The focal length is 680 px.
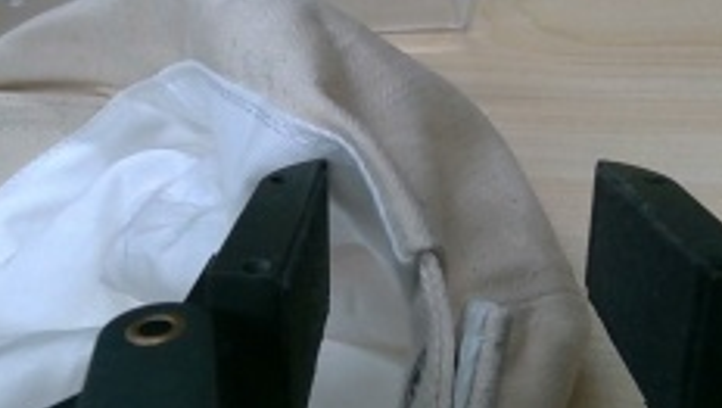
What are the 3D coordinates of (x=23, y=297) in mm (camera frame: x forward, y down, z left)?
(198, 26, 95)

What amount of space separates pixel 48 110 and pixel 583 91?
16.9 cm

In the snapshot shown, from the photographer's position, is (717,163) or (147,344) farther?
(717,163)

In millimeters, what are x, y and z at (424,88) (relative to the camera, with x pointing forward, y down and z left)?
(118, -20, -11)

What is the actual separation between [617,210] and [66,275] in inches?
6.22

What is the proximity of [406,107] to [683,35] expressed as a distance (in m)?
0.112

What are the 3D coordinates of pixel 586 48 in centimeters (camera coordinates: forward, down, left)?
(19.9, -4.7, -6.9)

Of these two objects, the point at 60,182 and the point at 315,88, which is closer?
the point at 315,88

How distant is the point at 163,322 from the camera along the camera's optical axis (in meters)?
0.072

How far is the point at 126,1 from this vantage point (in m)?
0.190

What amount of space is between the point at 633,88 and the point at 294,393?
0.148m

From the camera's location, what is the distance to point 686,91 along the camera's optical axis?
0.179 meters

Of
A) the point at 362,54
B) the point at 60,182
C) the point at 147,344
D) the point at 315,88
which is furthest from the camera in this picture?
the point at 60,182

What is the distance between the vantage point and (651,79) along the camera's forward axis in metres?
0.185

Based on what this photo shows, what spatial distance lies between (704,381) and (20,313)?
0.180m

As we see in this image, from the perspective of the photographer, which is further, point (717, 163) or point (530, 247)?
point (717, 163)

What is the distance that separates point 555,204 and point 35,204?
15.9 cm

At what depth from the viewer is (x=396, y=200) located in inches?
3.23

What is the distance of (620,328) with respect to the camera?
91 mm

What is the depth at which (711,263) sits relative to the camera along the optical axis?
0.070 metres

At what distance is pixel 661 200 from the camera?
0.086 meters

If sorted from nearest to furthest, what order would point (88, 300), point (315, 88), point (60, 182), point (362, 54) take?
point (315, 88) < point (362, 54) < point (88, 300) < point (60, 182)

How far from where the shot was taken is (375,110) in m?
0.119
